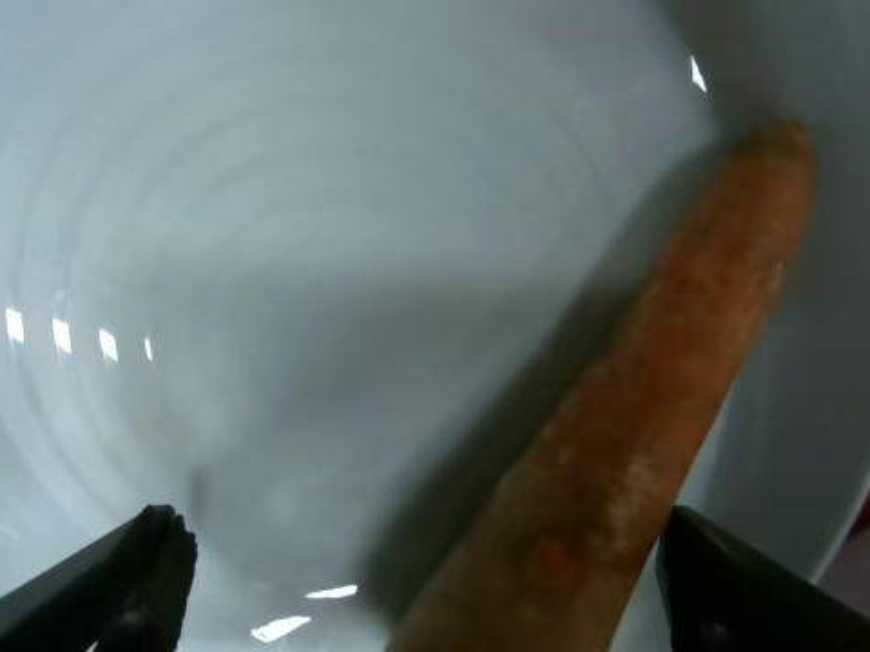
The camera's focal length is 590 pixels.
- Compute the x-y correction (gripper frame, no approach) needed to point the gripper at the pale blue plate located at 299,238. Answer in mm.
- left 19 millimetres, then up 44 millimetres
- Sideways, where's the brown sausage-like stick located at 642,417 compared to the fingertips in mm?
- right 34 millimetres
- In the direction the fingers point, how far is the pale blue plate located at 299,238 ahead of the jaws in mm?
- about 20 millimetres
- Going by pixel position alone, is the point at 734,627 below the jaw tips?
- yes
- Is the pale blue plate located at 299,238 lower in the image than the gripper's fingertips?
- no
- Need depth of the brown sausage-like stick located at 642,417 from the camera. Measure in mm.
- about 88 millimetres
